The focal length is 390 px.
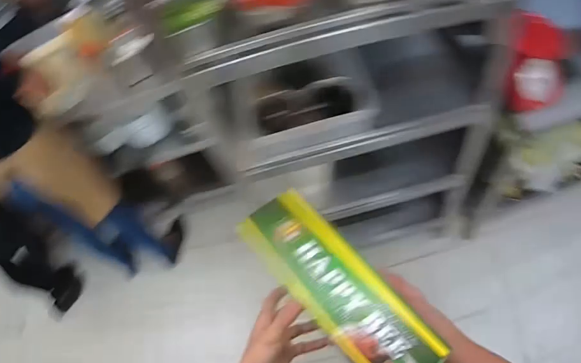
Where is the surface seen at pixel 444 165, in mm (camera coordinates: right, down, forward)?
(459, -44, 1107)

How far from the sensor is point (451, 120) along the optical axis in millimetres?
822

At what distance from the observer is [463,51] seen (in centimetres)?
90.3

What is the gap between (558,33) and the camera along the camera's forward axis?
713 millimetres

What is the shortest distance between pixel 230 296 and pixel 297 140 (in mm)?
1217

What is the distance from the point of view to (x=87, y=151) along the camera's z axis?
1236mm

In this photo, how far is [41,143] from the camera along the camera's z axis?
1.071 metres

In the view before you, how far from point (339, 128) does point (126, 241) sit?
53.80 inches

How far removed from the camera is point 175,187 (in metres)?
1.833

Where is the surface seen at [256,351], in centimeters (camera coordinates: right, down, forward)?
(-4.3, 21.9, 47.2)

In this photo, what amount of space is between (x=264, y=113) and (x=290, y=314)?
468 millimetres

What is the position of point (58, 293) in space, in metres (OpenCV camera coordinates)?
(-1.216, 0.602, 1.742)

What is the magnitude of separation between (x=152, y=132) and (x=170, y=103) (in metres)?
0.139

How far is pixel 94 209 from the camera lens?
1315 mm

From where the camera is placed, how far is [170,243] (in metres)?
1.814

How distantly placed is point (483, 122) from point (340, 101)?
35.5cm

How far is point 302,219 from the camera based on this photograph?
0.554 m

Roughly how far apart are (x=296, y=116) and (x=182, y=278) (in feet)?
4.113
